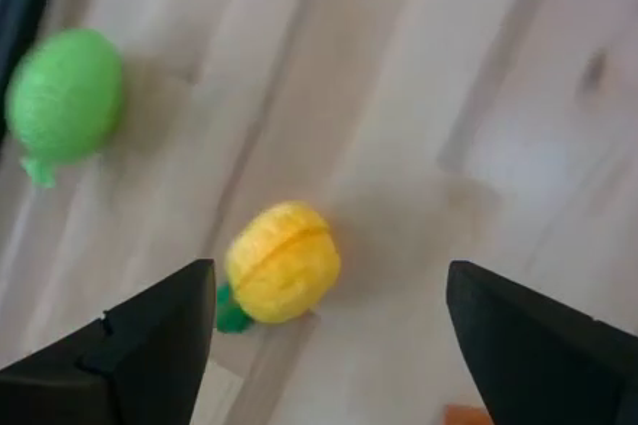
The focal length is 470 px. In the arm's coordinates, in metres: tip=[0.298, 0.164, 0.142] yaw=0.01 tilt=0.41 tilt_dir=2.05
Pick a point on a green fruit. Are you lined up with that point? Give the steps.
Green fruit: pixel (65, 100)
Going straight down, the gripper lands at: (362, 239)
Gap right in the picture ≈ -0.133 m
Gap up in the picture ≈ 0.067 m
Picture right, in the arm's axes = (cos(yaw), sin(yaw)) = (cos(0.01), sin(0.01)) = (1.000, 0.010)
Picture up, in the arm's axes = (-sin(yaw), cos(yaw)) = (-0.010, 1.000)
Move = gap right × picture right + gap up × picture up = -0.133 × (1.000, 0.010) + 0.067 × (-0.010, 1.000) = (-0.134, 0.066) m
New position = tip + move = (0.298, 0.164) + (-0.134, 0.066) = (0.164, 0.230) m
Length of the move = √((-0.134)² + 0.066²) = 0.149 m
Lined up (within 0.02 m)? 0.149 ≥ 0.02, so no
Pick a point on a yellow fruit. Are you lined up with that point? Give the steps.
Yellow fruit: pixel (281, 263)
Going straight down, the gripper lands at: (362, 239)
Gap right in the picture ≈ -0.033 m
Gap up in the picture ≈ -0.008 m
Picture right, in the arm's axes = (cos(yaw), sin(yaw)) = (cos(0.01), sin(0.01)) = (1.000, 0.010)
Picture up, in the arm's axes = (-sin(yaw), cos(yaw)) = (-0.010, 1.000)
Move = gap right × picture right + gap up × picture up = -0.033 × (1.000, 0.010) + (-0.008) × (-0.010, 1.000) = (-0.033, -0.008) m
New position = tip + move = (0.298, 0.164) + (-0.033, -0.008) = (0.265, 0.156) m
Length of the move = √((-0.033)² + (-0.008)²) = 0.034 m
Lined up (within 0.02 m)? 0.034 ≥ 0.02, so no
